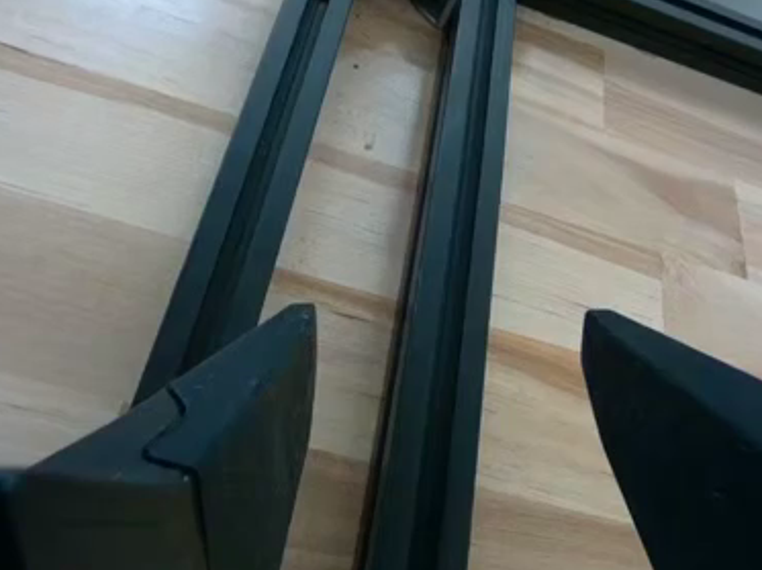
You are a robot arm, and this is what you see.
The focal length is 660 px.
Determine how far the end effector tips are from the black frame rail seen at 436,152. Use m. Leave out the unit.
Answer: 0.082
